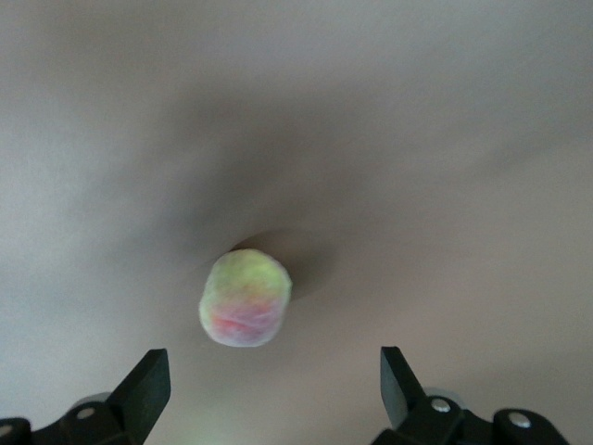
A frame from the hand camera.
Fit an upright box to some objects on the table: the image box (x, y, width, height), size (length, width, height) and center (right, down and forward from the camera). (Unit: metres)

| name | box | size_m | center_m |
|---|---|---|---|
| green and pink ball | [199, 248, 93, 99] | [0.066, 0.057, 0.069] | [-0.039, 0.055, 0.295] |

